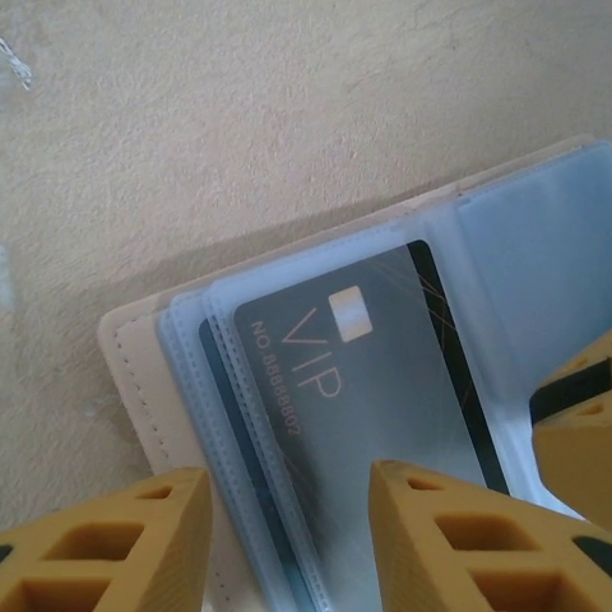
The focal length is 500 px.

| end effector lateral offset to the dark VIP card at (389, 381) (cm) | 2 to the right |
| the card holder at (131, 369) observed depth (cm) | 10 |
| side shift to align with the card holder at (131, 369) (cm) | 3 to the left |
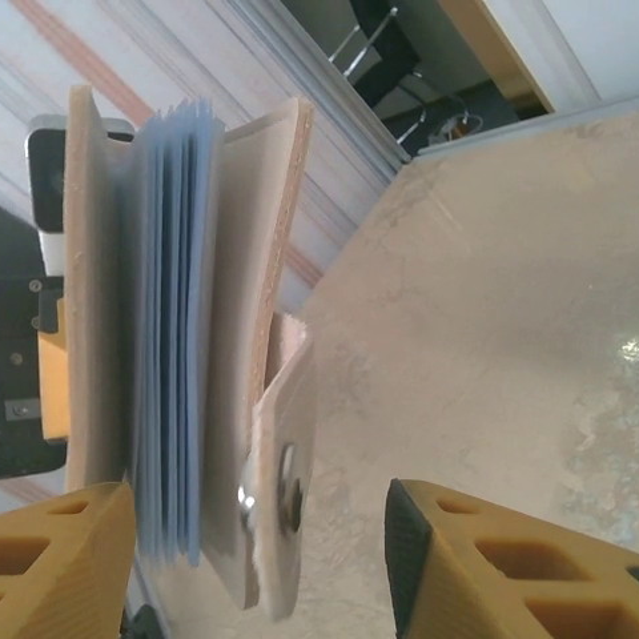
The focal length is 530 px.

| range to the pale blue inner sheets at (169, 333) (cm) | 10 |
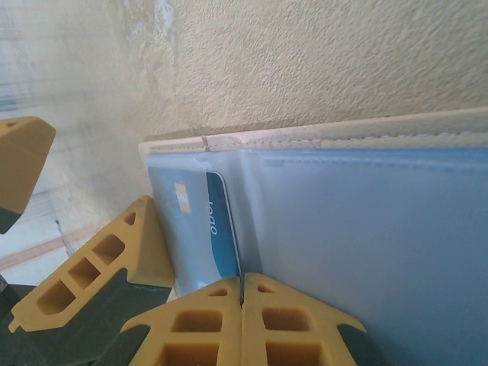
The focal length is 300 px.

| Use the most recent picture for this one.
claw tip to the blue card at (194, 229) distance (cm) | 3 |
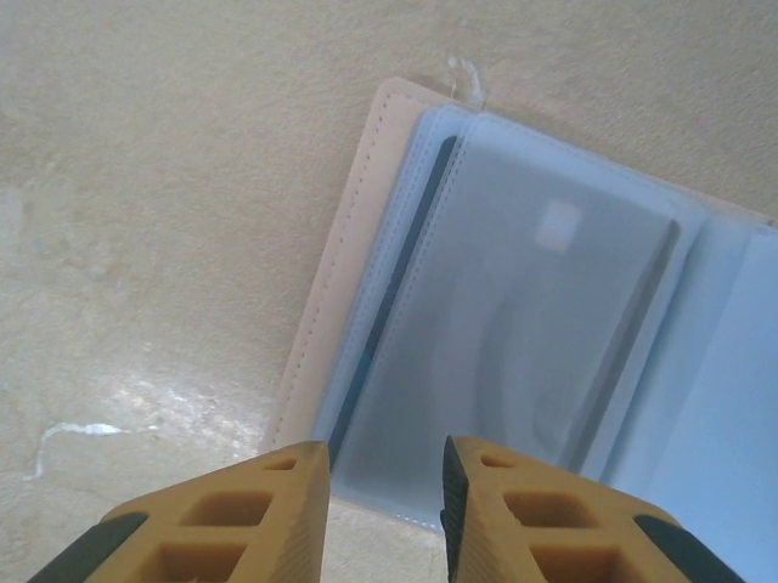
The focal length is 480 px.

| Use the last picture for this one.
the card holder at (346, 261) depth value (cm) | 12 |
